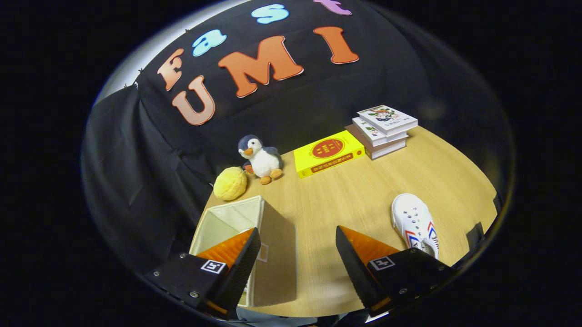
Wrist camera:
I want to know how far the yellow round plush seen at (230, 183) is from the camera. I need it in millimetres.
Around 564 mm.
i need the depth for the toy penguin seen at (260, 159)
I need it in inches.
Around 22.5 in.
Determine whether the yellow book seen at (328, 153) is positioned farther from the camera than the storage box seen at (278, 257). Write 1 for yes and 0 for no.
1
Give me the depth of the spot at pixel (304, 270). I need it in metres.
Around 0.261 m.
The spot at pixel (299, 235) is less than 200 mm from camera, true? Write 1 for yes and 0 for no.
0
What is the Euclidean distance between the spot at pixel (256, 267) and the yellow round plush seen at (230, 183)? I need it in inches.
Around 18.0 in.
